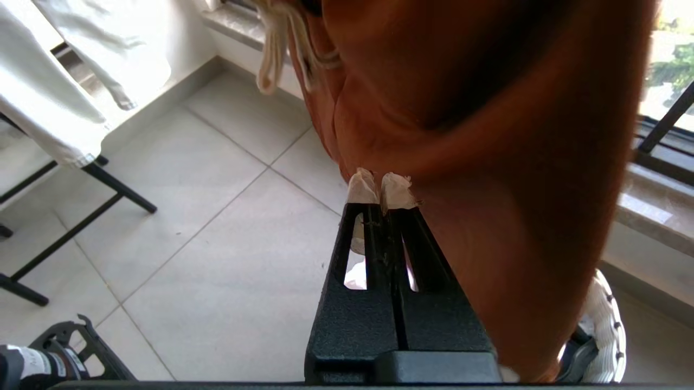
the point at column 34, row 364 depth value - 41.1 centimeters
